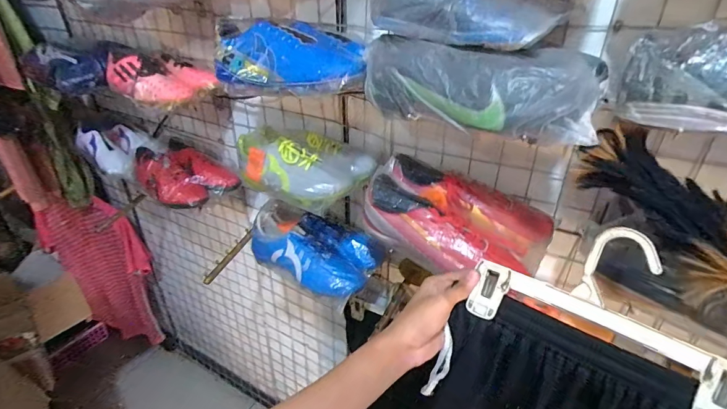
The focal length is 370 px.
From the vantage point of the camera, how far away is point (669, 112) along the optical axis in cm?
35.0

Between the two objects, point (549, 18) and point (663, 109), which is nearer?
point (663, 109)

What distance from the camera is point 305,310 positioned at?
3.677 ft

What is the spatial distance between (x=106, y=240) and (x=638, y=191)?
162.3 cm

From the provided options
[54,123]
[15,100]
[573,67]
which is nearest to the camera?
[573,67]

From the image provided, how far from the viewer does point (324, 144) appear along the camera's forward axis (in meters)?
0.682

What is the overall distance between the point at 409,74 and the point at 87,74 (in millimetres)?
792

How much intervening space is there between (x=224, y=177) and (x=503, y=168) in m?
0.618

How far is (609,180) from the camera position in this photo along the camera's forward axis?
16.59 inches

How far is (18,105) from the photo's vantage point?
3.238ft

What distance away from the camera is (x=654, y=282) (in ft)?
1.358

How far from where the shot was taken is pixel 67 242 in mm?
1535

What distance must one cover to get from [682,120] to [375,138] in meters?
0.455

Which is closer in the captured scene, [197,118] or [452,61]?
[452,61]

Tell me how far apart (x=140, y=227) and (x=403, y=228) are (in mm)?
1194

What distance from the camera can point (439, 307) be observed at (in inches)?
15.10

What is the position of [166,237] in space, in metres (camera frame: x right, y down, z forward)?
(-0.730, 0.123, 1.370)

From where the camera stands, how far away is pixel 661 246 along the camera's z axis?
398mm

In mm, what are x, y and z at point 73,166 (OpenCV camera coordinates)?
(-961, -126, 1226)

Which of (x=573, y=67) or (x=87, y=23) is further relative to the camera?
(x=87, y=23)

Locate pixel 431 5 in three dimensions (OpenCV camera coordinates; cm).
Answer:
(7.9, -23.2, 43.0)

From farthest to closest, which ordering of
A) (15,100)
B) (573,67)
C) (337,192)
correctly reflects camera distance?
(15,100), (337,192), (573,67)

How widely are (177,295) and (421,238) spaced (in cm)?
142.2
